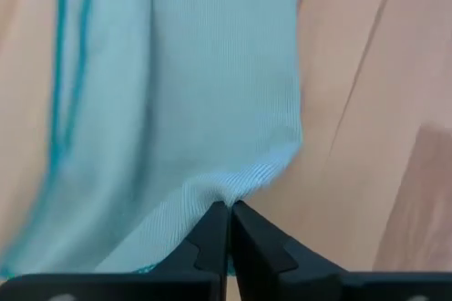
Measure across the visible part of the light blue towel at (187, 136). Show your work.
Real span ≈ 15.2 cm
Opposite edges: (51, 136), (301, 136)
Span in pixels = 301 - 51 = 250 px
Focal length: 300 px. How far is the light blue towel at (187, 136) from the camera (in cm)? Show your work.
Depth = focal length * real span / span in pixels = 300 * 15.2 / 250 = 18.2 cm
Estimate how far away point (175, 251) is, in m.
0.068
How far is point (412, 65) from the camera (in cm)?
16.8
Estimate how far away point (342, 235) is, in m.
0.167
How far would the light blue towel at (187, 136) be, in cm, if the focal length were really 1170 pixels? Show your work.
Depth = focal length * real span / span in pixels = 1170 * 15.2 / 250 = 71.1 cm
